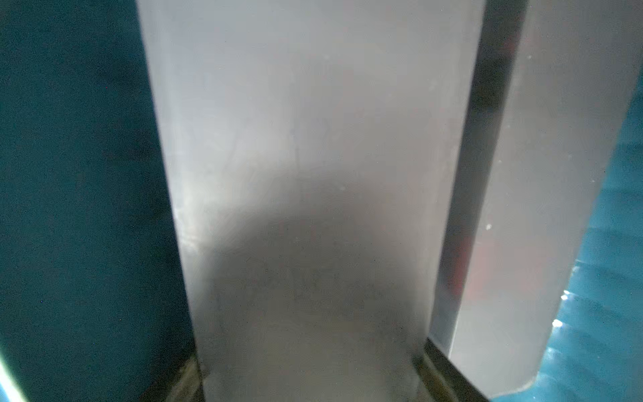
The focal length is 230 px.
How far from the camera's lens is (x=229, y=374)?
0.239 feet

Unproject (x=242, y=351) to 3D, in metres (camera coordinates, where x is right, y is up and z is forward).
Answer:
(-0.021, -0.045, 0.071)

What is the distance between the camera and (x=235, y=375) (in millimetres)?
73

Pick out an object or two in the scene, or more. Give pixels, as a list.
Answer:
- matte black pencil case (312, 139)
- blue bin (70, 174)

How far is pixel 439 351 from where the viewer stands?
0.071 meters

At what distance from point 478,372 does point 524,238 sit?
0.076m

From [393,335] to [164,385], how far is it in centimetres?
6.5

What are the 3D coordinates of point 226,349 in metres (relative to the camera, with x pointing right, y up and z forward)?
(-0.026, -0.044, 0.070)

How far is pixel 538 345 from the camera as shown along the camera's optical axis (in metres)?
0.129

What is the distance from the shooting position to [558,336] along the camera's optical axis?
5.87 inches

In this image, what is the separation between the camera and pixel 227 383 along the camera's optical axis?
7.3 centimetres

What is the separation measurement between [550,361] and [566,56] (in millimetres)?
183

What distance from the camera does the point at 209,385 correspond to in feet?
0.215

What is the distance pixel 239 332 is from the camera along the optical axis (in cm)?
7.0
